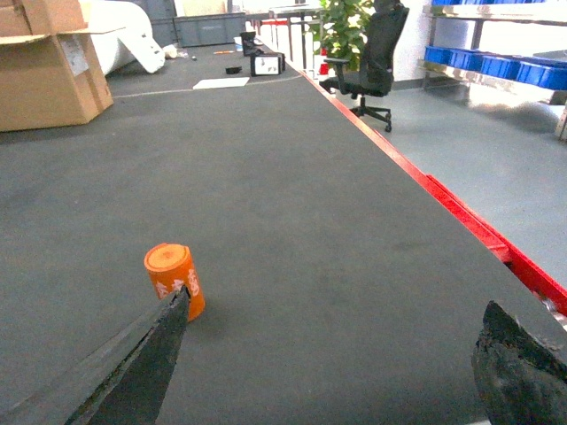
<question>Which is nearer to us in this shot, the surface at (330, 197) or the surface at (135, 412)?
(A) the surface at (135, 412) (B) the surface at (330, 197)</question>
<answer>(A)</answer>
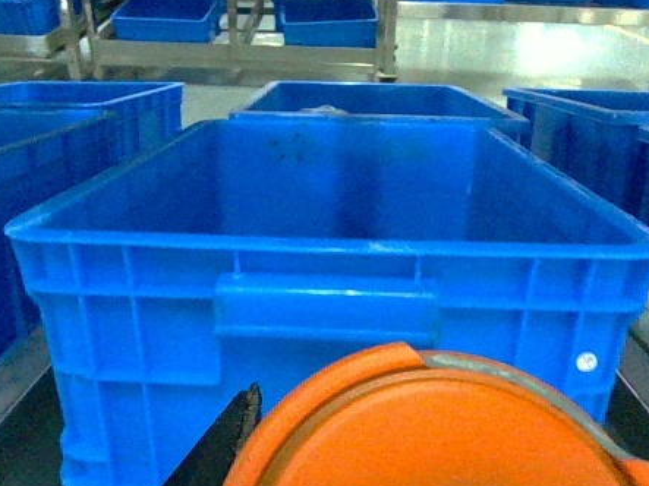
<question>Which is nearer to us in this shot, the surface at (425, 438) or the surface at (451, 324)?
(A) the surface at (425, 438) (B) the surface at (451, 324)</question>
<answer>(A)</answer>
